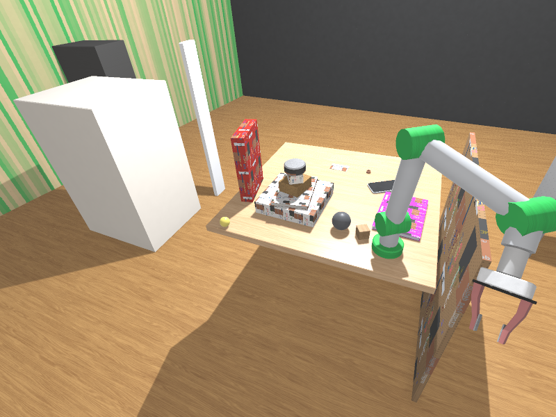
Operator: What distance separates the can @ 295,167 from the camera? Reply in plain English.
Robot: Approximately 1133 mm.
Operator: What distance separates the ball @ 341,220 from the camera? Reply in plain English.
Robot: Approximately 1070 mm.
Operator: What distance separates the box @ 295,187 from the camera? Reply in plain English.
Robot: Approximately 1155 mm.
Operator: What distance separates pixel 292,212 from the camera? Reply in plain English.
Robot: Approximately 1138 mm.
Operator: What distance separates pixel 269,213 from the camera? Reply in plain English.
Robot: Approximately 1201 mm.
Operator: What distance separates pixel 388,187 from the camera? Reply in plain English.
Robot: Approximately 1302 mm.
Operator: Judging from the image, how far is the box @ 295,187 from the ball @ 341,220? Reply in plain English.
Robot: Close to 220 mm.
